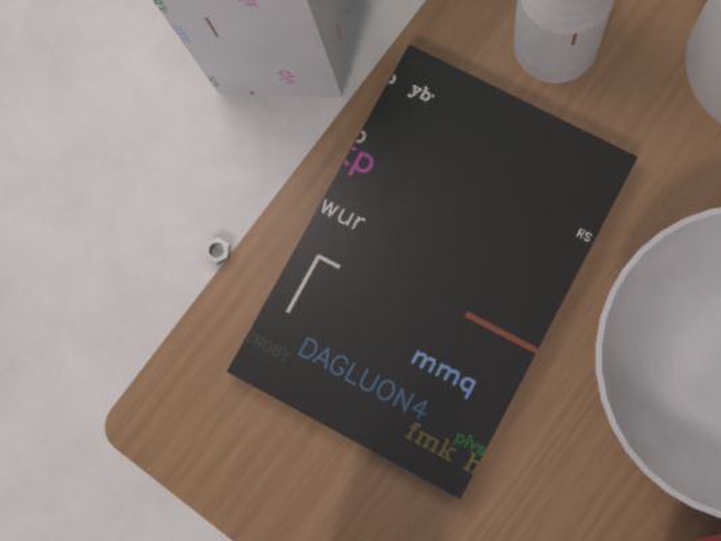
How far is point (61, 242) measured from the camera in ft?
1.969

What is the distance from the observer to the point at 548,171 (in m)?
0.564

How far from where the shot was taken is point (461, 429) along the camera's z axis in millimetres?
546

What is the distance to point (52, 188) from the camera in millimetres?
606

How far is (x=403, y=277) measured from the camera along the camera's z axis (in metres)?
0.563

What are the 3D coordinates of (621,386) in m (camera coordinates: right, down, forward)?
(0.134, 0.060, 0.528)

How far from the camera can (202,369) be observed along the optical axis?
0.578 metres

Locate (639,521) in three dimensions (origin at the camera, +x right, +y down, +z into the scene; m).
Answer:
(0.147, 0.133, 0.540)

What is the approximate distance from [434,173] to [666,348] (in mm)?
157

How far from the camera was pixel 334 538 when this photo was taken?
555 millimetres

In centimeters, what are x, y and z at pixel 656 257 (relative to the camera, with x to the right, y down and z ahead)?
(15.2, -0.7, 52.7)

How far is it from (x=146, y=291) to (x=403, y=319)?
5.78 inches

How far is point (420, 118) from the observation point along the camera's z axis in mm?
577

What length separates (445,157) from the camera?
1.876ft
